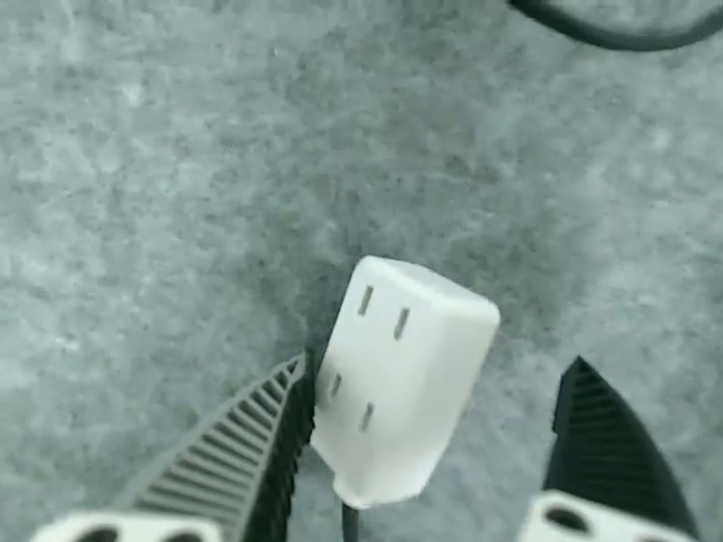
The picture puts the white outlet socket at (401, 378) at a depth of 98 millimetres.
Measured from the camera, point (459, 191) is 126 millimetres away.
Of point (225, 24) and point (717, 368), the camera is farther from point (717, 368).
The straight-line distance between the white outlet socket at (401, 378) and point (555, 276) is 60 millimetres.
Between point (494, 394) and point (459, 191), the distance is 55 millimetres.
